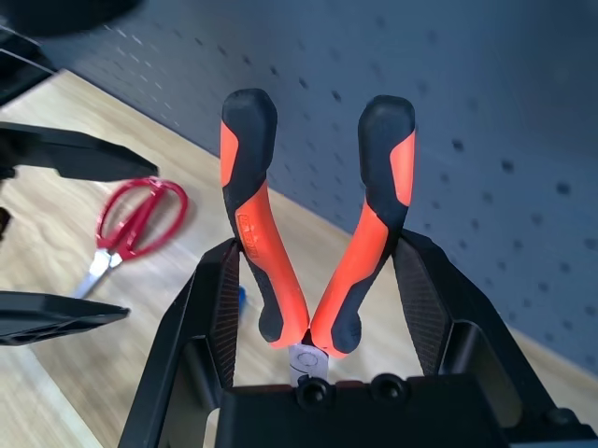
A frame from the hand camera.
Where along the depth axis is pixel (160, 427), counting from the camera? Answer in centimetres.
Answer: 6.7 cm
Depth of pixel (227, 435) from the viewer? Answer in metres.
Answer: 0.059 m
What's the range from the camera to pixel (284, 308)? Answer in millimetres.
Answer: 127 mm
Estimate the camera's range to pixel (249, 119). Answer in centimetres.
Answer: 10.1 cm
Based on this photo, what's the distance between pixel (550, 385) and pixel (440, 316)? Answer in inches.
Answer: 8.8 in
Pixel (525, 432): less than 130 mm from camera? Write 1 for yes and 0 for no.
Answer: 1
